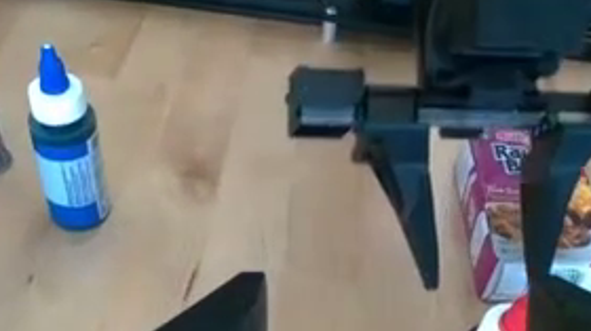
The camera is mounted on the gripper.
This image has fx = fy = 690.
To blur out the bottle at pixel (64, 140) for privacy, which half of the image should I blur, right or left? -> left
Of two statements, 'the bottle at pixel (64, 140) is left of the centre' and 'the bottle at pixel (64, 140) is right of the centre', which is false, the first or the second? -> the second
